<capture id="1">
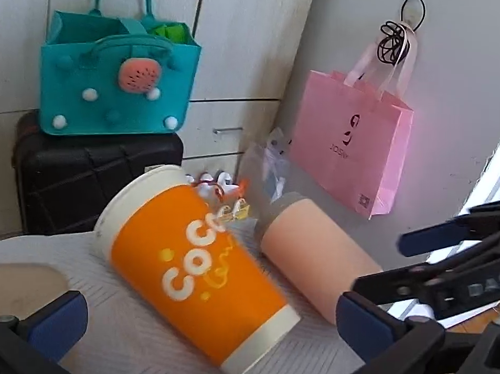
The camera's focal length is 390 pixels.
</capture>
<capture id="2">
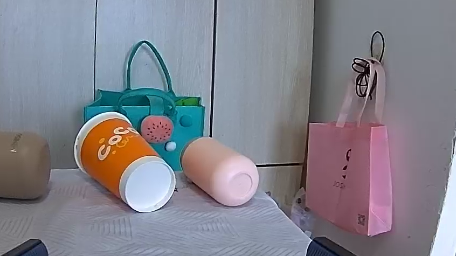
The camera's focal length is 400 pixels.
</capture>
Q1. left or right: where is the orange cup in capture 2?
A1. Left

